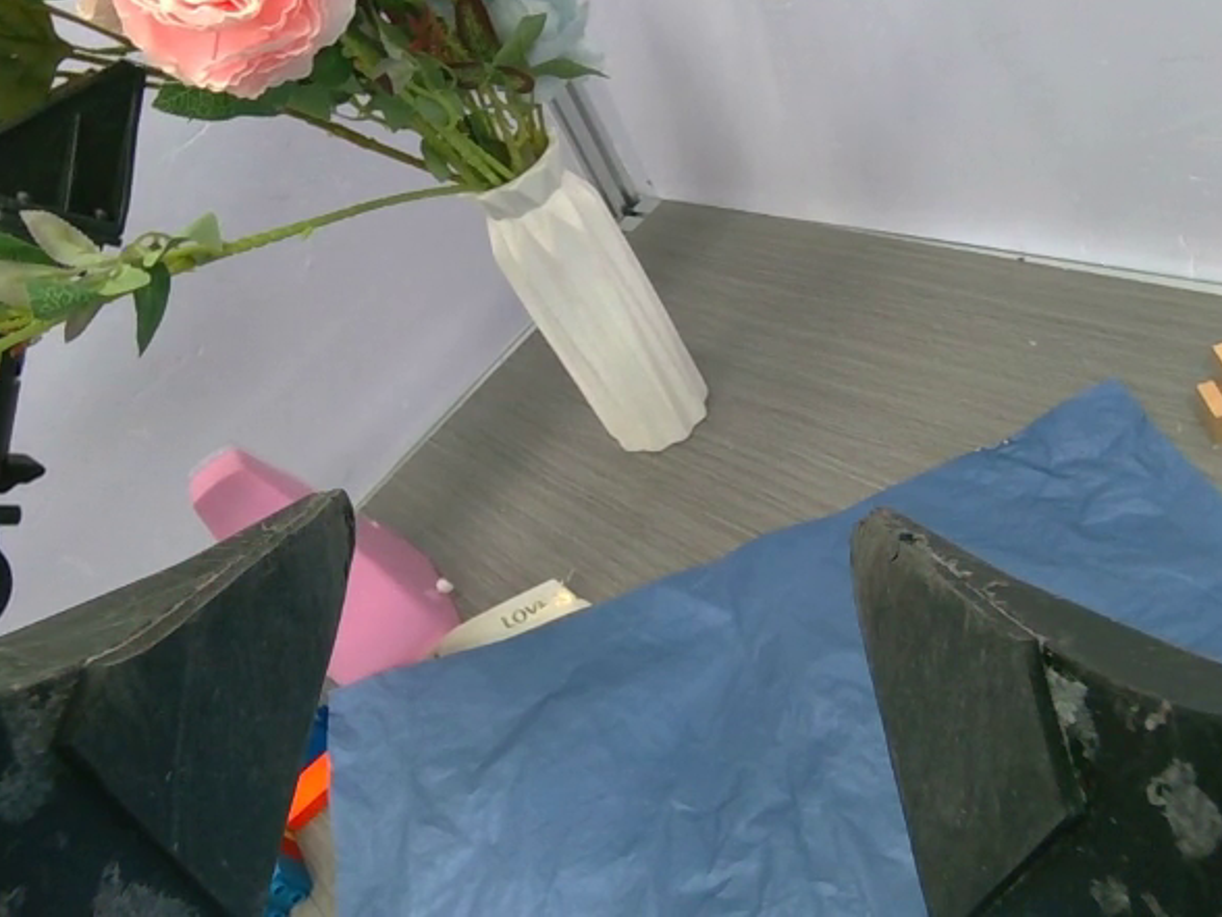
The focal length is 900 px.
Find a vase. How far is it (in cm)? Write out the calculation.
Position in the image: (562, 250)
Edges: (546, 337), (646, 274)
Apparent size = √((646 − 546)² + (337 − 274)²) = 118 px
Physical size ≈ 7.9 cm
Depth = focal length × physical size ÷ apparent size = 900 × 7.9 ÷ 118 = 60.3 cm
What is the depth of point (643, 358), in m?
0.619
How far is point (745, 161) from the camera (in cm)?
79.9
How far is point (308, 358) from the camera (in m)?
0.808
